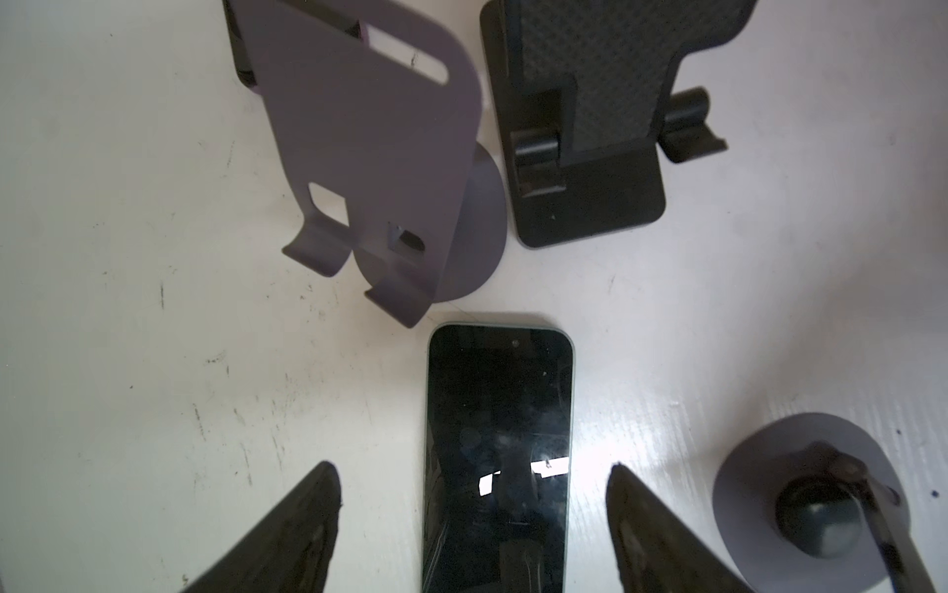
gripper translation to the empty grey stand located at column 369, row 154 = Left 2.7 cm, then up 8.0 cm, then forward 2.9 cm
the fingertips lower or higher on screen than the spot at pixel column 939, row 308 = Lower
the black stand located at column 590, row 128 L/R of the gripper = Right
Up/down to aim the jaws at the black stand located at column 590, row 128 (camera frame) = Up
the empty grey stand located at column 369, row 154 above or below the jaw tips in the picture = Above
